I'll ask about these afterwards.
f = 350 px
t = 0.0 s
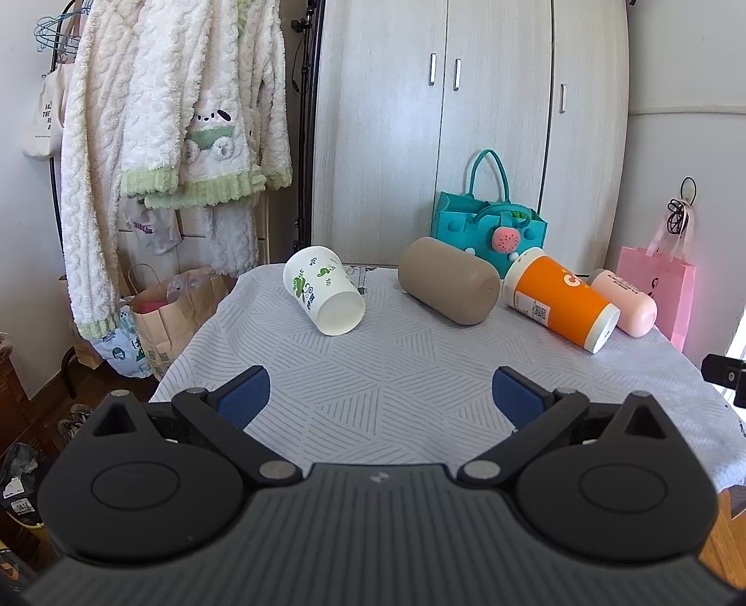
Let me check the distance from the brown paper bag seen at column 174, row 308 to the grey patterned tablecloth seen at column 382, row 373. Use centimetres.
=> 79.6 centimeters.
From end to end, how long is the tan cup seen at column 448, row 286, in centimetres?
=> 12.2 centimeters.
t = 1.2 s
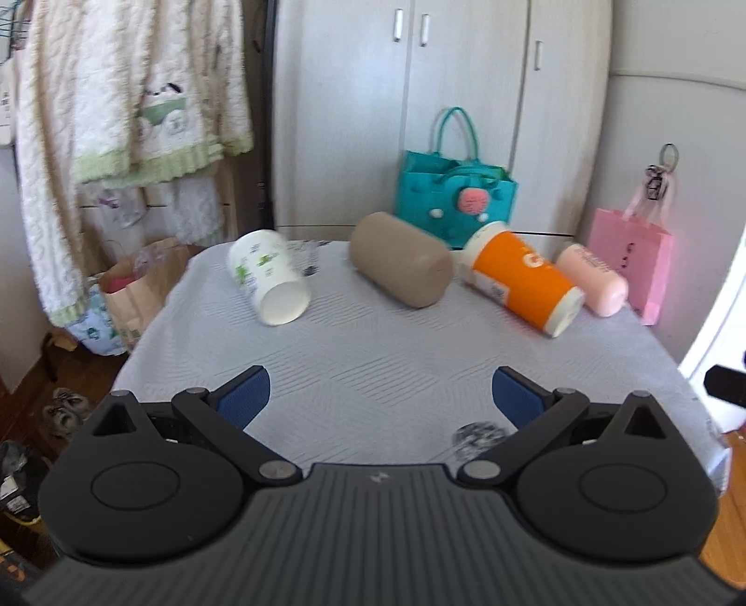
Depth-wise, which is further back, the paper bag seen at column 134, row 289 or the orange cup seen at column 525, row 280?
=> The paper bag.
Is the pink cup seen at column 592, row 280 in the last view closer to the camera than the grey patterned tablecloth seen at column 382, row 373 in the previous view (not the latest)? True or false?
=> False.
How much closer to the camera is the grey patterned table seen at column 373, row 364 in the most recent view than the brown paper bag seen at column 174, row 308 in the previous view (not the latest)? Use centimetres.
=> 55.4 centimeters.
